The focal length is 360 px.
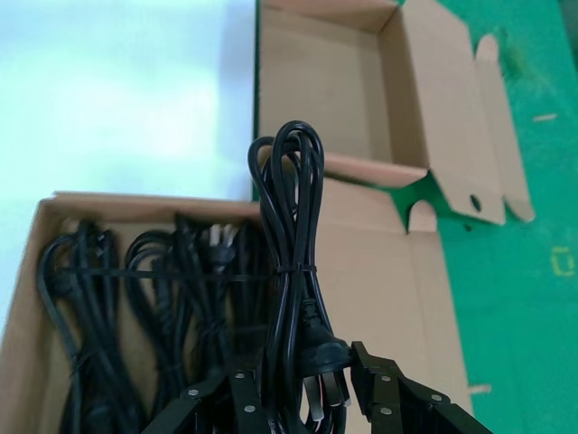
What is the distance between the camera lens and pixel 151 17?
390 millimetres

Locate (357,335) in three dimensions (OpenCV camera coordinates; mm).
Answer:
(60, 106, 321)

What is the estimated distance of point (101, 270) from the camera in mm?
266

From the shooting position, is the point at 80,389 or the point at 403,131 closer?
the point at 80,389

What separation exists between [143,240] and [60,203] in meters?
0.07

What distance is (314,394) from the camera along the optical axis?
138 mm

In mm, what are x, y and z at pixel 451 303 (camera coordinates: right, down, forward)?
(186, 97, 408)

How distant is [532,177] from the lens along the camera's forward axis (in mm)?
519

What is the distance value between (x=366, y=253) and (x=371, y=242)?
0.02 meters

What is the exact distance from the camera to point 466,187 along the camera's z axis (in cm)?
42.9

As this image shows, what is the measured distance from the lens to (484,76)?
0.55 meters

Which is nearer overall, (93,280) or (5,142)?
(93,280)

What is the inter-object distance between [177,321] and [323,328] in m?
0.19

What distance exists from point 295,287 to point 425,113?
1.139 feet

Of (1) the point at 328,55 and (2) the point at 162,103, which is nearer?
(2) the point at 162,103

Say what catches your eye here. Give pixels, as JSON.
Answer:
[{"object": "power cord", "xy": [292, 244]}]

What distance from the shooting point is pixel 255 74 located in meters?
0.41

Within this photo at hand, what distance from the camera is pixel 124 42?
371 mm
